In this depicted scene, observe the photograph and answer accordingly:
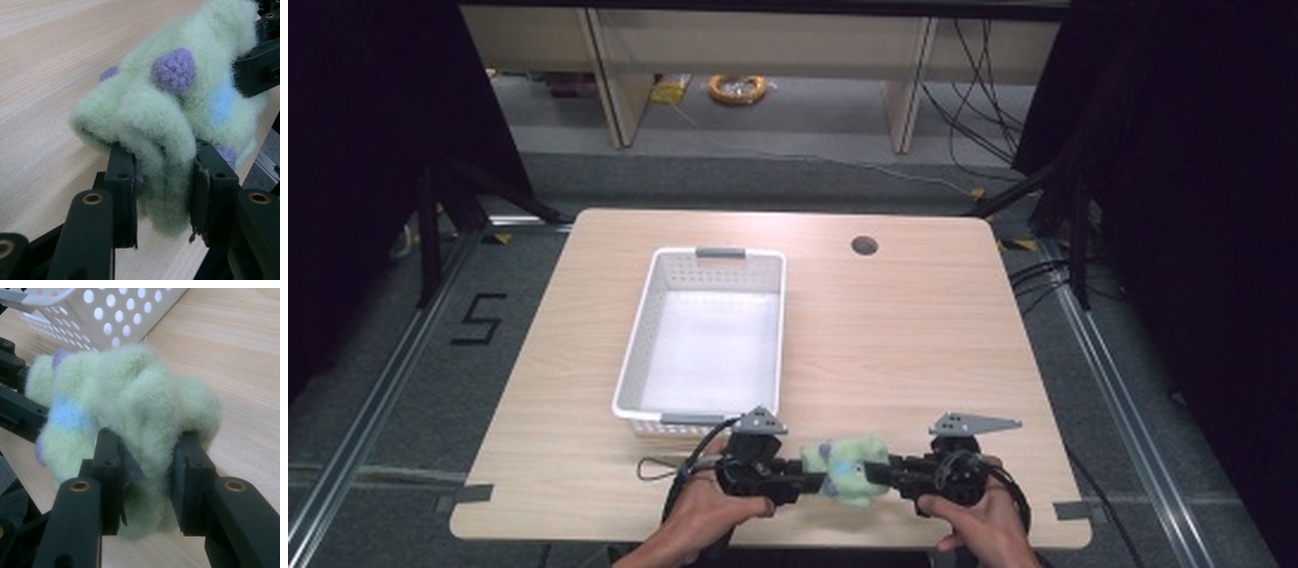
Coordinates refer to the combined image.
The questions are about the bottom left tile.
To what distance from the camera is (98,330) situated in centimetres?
20.6

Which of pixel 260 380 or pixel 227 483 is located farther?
pixel 260 380

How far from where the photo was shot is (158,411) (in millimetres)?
82

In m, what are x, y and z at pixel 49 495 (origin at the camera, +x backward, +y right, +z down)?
(-0.196, -0.072, 0.053)

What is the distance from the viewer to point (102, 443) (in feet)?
0.28

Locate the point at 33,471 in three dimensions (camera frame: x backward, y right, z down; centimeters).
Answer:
(-21.7, -9.5, 3.9)

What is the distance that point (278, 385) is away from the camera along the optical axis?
167 millimetres

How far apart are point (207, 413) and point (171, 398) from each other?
0.01m

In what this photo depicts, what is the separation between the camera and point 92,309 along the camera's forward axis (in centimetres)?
19.2

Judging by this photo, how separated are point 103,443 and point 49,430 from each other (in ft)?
0.10

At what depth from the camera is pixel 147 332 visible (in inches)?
9.58

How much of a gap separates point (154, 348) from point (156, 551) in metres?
0.17

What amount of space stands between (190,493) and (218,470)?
3.37 inches

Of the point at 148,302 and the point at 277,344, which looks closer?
the point at 277,344

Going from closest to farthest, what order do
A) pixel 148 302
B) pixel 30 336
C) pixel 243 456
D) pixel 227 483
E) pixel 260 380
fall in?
pixel 227 483
pixel 243 456
pixel 260 380
pixel 148 302
pixel 30 336

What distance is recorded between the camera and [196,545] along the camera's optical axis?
5.42 inches

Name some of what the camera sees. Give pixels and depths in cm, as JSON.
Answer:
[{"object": "cloth", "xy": [128, 399], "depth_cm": 8.4}]

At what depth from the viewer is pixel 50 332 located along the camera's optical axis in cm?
28.4
